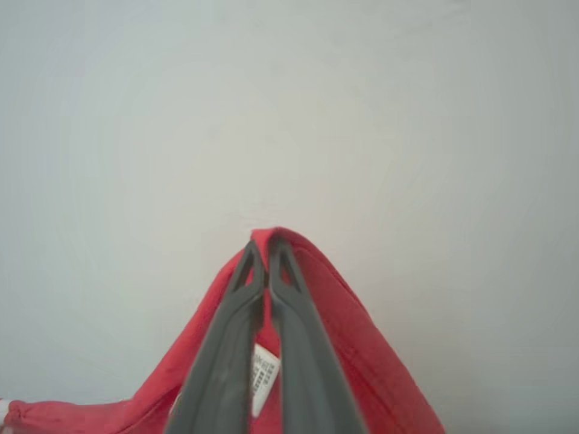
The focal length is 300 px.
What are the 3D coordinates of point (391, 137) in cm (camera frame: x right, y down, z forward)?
(11.7, -9.2, 34.5)

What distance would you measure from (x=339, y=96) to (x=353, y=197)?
0.128 meters

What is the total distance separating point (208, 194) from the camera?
45.9 cm

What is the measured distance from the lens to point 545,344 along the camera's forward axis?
37.5cm

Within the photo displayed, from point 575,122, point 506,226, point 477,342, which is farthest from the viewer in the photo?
point 477,342

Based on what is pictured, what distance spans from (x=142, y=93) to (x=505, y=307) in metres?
0.570

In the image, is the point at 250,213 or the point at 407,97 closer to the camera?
the point at 407,97

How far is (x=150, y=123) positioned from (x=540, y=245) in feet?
1.750

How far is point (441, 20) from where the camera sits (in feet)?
1.056

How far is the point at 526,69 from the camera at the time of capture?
30.5 cm

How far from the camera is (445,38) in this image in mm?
325

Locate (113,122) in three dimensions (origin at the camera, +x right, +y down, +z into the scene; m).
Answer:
(-0.278, -0.149, 0.450)

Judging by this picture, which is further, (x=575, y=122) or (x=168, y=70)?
(x=168, y=70)

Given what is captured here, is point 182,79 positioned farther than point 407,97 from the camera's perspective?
Yes

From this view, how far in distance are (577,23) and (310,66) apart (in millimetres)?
278

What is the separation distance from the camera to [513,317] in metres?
0.376

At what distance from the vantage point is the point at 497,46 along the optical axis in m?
0.313

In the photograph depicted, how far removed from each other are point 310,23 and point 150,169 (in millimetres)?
315

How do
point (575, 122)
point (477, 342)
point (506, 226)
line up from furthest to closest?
1. point (477, 342)
2. point (506, 226)
3. point (575, 122)

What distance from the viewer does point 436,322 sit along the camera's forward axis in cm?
40.9

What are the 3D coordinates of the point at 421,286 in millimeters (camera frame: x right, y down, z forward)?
(173, 92, 398)

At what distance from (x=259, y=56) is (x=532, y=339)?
50.0 cm

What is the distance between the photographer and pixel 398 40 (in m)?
0.338
